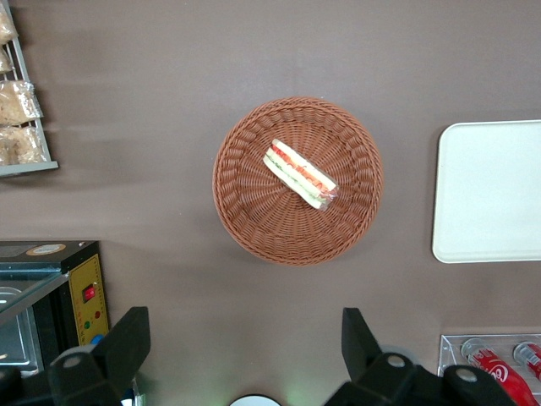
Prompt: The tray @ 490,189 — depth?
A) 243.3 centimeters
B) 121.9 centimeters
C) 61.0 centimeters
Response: C

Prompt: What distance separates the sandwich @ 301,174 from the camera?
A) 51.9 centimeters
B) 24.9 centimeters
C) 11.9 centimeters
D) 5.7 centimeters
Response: A

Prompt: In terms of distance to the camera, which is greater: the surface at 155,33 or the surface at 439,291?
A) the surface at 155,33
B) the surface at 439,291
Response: B

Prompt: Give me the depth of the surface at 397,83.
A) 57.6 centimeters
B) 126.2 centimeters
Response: A

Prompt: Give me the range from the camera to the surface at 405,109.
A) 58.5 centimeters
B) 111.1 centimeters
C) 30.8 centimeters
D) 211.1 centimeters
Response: A

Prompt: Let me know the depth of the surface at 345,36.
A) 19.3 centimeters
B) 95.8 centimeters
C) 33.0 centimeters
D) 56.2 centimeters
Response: D

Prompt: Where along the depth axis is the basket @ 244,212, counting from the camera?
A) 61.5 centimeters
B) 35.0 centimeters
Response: A

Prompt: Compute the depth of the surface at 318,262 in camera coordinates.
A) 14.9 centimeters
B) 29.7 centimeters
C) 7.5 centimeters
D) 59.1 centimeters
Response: D

